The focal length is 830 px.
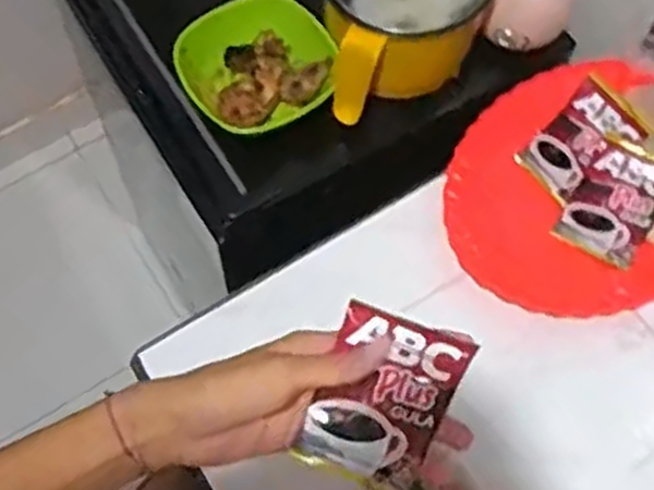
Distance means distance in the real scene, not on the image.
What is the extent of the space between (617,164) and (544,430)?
0.235m

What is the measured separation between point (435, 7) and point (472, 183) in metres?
0.209

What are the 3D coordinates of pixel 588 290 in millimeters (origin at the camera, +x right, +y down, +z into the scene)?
(227, 39, 745)

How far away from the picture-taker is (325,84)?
825 mm

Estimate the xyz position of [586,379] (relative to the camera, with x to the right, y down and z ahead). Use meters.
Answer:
(0.218, 0.114, 0.721)

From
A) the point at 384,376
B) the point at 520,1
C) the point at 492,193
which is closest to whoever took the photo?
the point at 384,376

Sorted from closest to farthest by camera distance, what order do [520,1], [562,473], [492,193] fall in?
[562,473], [492,193], [520,1]

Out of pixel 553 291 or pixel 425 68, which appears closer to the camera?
pixel 553 291

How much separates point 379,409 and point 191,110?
475 mm

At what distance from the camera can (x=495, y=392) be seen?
0.707 metres

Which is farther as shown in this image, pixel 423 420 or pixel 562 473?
pixel 562 473

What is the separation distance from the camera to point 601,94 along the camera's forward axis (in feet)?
2.455

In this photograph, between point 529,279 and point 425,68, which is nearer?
point 529,279

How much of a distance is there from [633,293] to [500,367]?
0.454 ft

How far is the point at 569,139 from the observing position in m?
0.765

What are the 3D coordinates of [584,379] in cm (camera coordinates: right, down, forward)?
(21.7, 11.4, 72.1)

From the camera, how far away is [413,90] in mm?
858

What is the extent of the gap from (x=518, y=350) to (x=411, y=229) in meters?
0.140

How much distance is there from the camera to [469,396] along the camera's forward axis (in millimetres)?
702

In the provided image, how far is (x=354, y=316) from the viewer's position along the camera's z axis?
0.468 metres

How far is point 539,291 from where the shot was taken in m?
0.740

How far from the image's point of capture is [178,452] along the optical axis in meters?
0.453

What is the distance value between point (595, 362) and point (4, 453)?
1.618 feet
